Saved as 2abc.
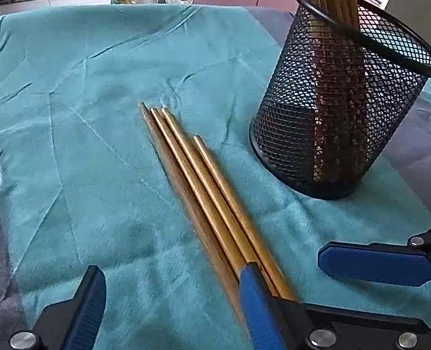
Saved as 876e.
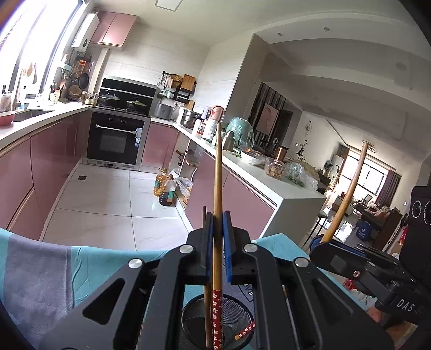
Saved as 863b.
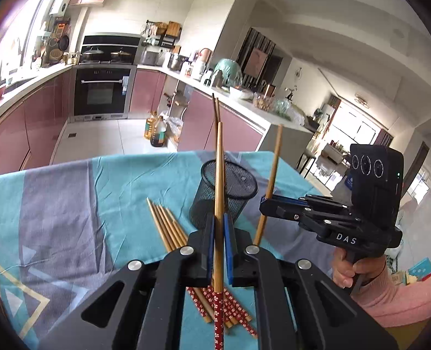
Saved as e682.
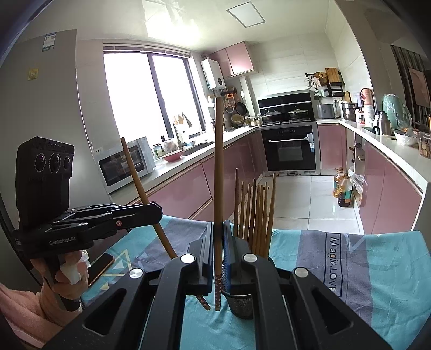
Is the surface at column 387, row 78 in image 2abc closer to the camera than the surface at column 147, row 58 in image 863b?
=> Yes
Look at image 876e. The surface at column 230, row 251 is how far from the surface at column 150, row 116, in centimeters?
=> Around 252.2 centimetres
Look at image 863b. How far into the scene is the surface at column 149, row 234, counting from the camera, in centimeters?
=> Around 22.7 centimetres
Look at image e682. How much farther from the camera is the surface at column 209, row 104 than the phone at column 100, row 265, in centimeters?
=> Around 189.4 centimetres
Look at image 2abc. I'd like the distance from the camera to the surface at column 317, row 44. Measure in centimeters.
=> Around 15.0 centimetres
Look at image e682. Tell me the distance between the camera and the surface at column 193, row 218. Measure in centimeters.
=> Around 118.5 centimetres
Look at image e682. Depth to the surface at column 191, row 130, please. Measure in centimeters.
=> Around 223.6 centimetres
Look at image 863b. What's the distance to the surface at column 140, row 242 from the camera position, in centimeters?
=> Around 21.1 centimetres
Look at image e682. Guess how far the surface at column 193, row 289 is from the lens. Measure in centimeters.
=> Around 6.7 centimetres
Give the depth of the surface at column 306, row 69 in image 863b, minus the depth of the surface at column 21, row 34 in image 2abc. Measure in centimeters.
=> 369.3 centimetres
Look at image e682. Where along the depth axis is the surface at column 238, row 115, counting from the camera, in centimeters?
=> Around 270.6 centimetres
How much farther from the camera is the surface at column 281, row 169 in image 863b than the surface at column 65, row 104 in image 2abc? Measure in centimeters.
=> 37.1 centimetres
